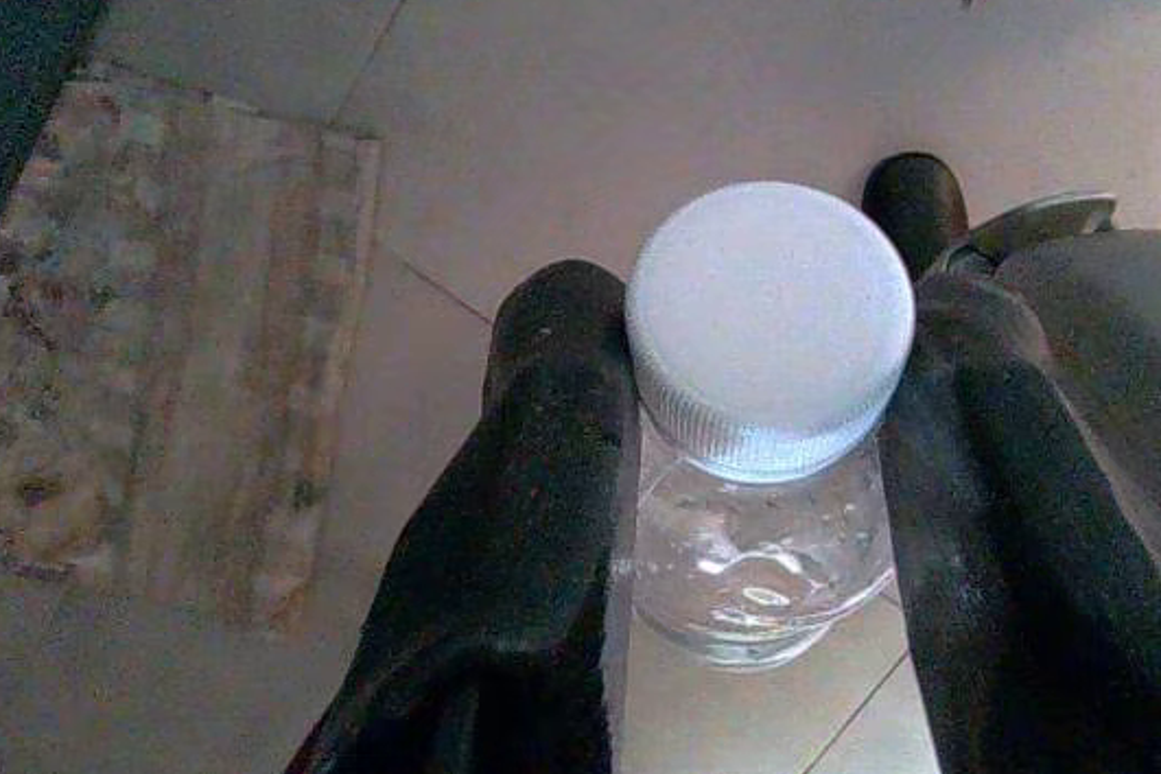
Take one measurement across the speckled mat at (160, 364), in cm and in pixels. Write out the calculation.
Actual span ≈ 43.6 cm
Endpoints: (119, 595), (210, 96)
Span in the image = √((210 − 119)² + (595 − 96)²) = 507 px
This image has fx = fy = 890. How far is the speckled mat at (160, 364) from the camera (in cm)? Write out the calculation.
Distance from the camera = focal length × actual span / span in the image = 890 × 43.6 / 507 = 76.5 cm
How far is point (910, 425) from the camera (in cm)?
8.4
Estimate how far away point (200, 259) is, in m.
0.708
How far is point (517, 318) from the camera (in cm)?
8.9
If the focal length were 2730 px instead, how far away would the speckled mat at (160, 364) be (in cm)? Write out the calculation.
Distance from the camera = focal length × actual span / span in the image = 2730 × 43.6 / 507 = 234.8 cm
